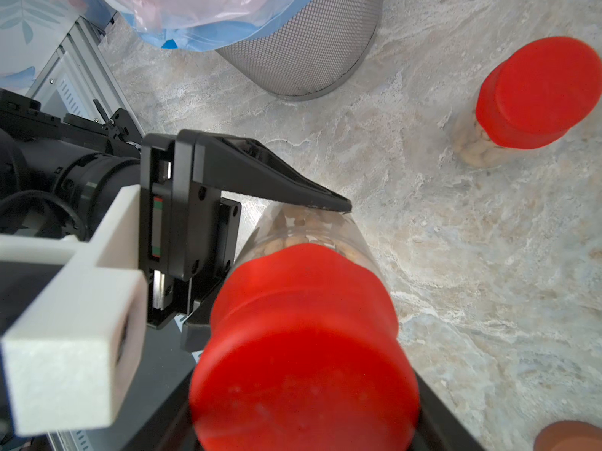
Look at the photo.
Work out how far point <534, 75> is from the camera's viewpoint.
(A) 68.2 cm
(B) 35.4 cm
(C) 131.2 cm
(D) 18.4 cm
D

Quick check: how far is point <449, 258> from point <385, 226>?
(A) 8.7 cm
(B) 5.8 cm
A

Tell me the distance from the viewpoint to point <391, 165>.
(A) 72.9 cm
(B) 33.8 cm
B

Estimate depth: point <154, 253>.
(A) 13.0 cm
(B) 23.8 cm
A

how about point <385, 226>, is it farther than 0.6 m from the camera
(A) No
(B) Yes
A

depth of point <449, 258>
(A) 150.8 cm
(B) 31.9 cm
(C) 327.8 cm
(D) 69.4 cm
B

